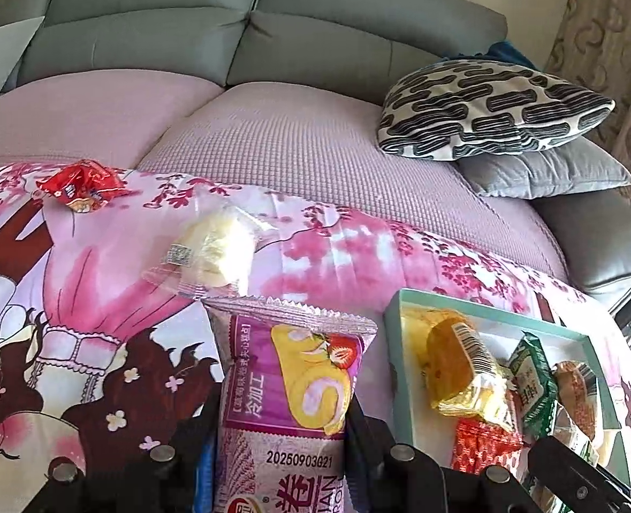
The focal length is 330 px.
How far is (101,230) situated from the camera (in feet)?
0.806

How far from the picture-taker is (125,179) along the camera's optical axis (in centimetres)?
31.8

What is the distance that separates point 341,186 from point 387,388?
266 mm

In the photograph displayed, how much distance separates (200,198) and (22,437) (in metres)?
0.262

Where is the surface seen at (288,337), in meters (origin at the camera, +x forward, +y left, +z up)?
(0.096, 0.008, -0.024)

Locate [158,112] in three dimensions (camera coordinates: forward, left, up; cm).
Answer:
(53.3, 28.4, 28.5)

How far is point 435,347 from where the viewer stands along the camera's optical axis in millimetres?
210

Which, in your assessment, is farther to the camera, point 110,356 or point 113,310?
point 113,310

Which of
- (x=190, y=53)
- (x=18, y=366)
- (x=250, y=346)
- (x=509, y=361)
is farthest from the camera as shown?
(x=190, y=53)

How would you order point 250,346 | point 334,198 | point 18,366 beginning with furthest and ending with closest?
point 334,198 > point 18,366 > point 250,346

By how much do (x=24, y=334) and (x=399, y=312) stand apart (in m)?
0.270

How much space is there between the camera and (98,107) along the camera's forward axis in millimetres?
495

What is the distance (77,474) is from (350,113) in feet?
2.203

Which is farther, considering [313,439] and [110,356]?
[110,356]

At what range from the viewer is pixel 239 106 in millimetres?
562

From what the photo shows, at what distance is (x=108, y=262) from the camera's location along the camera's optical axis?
22.3 cm

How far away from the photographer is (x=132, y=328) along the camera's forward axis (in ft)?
0.629

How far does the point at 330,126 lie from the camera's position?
0.526 metres

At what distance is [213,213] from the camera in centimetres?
22.9

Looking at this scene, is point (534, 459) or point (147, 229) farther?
point (147, 229)

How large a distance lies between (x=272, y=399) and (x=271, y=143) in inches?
16.06

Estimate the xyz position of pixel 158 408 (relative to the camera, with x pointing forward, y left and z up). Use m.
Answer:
(0.161, 0.091, -0.087)

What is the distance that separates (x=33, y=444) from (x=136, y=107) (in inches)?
23.74
